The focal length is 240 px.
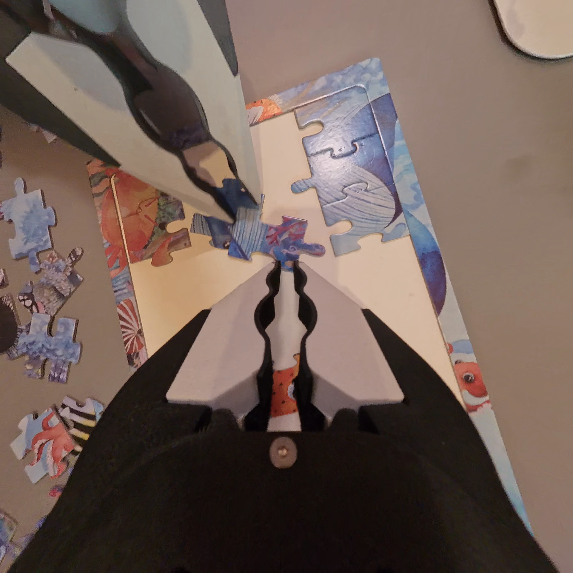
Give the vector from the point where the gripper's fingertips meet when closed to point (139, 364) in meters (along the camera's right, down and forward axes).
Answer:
(-0.104, 0.070, 0.017)

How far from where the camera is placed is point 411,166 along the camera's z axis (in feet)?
0.494

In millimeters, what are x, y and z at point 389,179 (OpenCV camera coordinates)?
(65, -67, 152)

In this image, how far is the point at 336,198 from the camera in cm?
15.6

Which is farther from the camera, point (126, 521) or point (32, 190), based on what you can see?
point (32, 190)

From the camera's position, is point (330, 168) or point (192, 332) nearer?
point (192, 332)

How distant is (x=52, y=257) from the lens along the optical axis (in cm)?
18.2

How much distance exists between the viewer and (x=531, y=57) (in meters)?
0.144

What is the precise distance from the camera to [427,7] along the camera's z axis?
0.153 meters

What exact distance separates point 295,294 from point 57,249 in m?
0.185

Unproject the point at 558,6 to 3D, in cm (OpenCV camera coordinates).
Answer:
(15.8, -16.3, 14.0)

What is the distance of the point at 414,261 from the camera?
0.148m

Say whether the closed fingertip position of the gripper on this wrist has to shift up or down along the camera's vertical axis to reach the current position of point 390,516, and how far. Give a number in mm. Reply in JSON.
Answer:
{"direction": "down", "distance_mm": 55}

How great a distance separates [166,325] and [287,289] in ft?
0.292

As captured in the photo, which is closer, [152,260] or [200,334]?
[200,334]

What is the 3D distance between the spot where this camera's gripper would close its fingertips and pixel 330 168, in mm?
69

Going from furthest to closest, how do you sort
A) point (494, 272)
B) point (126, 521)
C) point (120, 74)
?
1. point (494, 272)
2. point (120, 74)
3. point (126, 521)

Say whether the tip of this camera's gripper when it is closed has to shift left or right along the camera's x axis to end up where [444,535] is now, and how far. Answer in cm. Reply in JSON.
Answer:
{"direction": "right", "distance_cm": 2.6}

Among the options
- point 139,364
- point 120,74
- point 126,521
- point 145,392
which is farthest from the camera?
point 139,364

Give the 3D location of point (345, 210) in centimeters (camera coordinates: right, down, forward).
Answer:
(3.8, -4.9, 15.5)

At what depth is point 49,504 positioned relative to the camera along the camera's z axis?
0.172 meters

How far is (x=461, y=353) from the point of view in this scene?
141 mm

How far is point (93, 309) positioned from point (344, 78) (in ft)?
0.780

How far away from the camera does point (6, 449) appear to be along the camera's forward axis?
179 mm

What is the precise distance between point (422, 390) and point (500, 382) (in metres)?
0.114

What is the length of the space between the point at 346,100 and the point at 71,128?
152 millimetres

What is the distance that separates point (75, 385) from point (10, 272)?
0.339 ft
